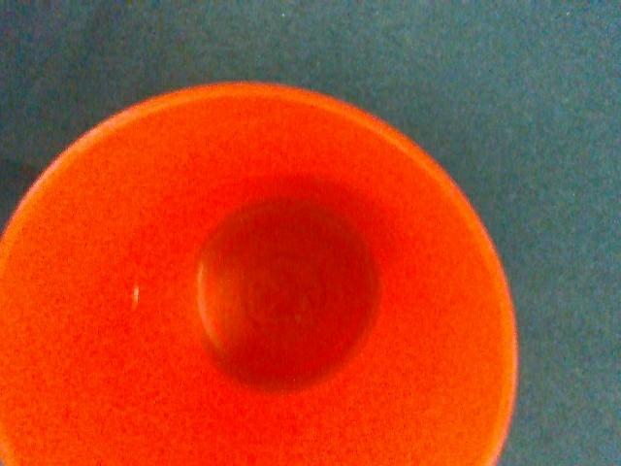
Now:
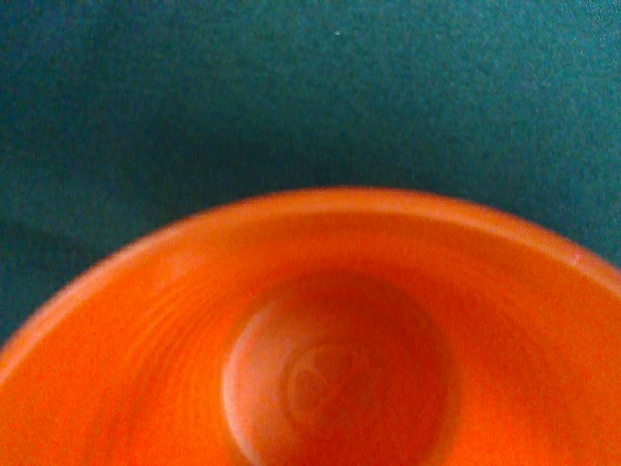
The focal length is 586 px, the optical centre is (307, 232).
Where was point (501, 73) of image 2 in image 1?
[410, 44]
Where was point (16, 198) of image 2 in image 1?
[33, 148]
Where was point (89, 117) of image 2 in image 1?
[89, 84]
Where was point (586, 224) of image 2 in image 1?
[478, 161]
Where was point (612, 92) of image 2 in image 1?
[497, 57]
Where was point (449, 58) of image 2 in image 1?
[370, 33]
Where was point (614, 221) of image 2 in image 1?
[500, 158]
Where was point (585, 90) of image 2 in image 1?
[476, 56]
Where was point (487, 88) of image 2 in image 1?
[400, 56]
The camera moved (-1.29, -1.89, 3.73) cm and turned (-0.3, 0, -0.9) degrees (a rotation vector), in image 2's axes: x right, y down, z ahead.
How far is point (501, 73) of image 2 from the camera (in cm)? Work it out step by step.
Same point in image 1: (410, 44)
Lens distortion: small
Without the rotation = (410, 44) rotated by (0.3, 0, 0.9) degrees = (413, 42)
Disparity in x = 413 - 501 = -88 px
Pixels from centre = 413 - 307 = 106 px
Depth = (focal length * move right - pixels from centre * move ahead) / disparity = (586 * (-1.29) - 106 * 3.73) / (-88) = (-755.94 - 395.38) / (-88) = -1151.32 / (-88) = 13.1 cm
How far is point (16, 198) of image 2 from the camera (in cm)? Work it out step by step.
Same point in image 1: (33, 148)
Lens distortion: small
Without the rotation = (33, 148) rotated by (0.3, 0, 0.9) degrees = (34, 141)
Disparity in y = 141 - 198 = -57 px
Pixels from centre = 141 - 232 = -91 px
Depth = (focal length * move down - pixels from centre * move ahead) / disparity = (586 * (-1.89) - (-91) * 3.73) / (-57) = (-1107.54 - (-339.43)) / (-57) = -768.11 / (-57) = 13.5 cm
